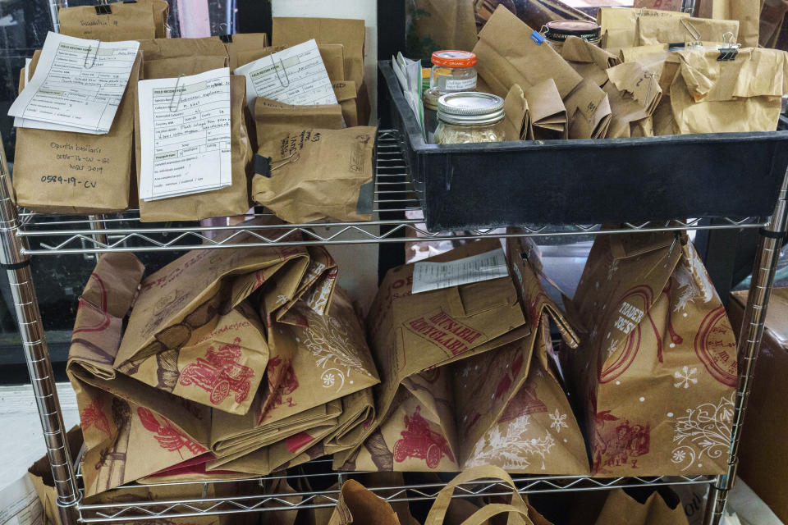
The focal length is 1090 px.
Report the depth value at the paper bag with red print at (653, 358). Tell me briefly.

Depth: 5.0 feet.

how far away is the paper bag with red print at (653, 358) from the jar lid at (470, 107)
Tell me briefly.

Somewhere around 1.5 feet.

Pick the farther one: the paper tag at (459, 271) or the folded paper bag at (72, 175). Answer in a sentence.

The paper tag is deeper.

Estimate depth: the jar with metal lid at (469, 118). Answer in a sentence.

It's 4.6 feet away.

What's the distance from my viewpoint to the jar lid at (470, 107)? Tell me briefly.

Close to 4.6 feet.

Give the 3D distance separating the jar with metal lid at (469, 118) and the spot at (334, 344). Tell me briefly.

roughly 1.4 feet

